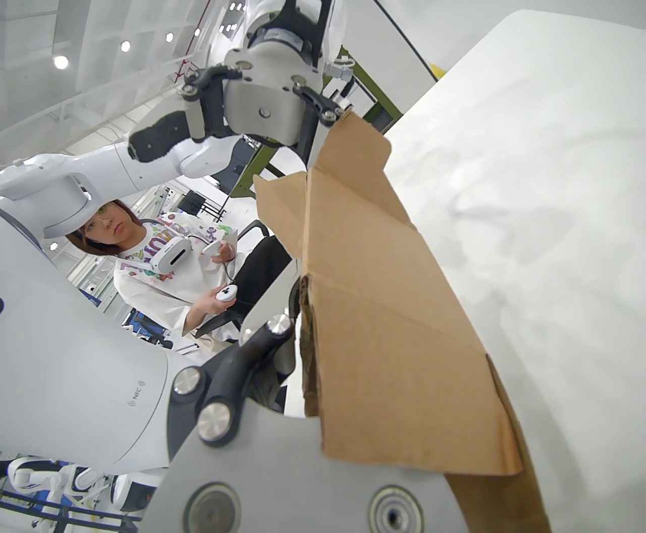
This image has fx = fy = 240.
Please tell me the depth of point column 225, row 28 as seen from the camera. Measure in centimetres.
Point column 225, row 28 has a depth from the camera of 529.8cm.
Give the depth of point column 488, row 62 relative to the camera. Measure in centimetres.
The z-distance from the camera to point column 488, row 62 is 34.5cm.
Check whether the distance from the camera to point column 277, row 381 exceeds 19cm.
Nope.
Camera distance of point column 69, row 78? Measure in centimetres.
Seen from the camera, point column 69, row 78 lies at a depth of 362.1cm.
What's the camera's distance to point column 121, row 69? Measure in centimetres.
From where the picture was taken, point column 121, row 69 is about 452.4cm away.
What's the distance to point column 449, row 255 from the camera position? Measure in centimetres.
From where the picture was taken, point column 449, row 255 is about 27.1cm away.
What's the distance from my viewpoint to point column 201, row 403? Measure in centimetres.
From the lens, point column 201, row 403 is about 6.6cm away.
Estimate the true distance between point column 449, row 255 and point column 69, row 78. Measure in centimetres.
Point column 449, row 255 and point column 69, row 78 sit about 620.5cm from each other.
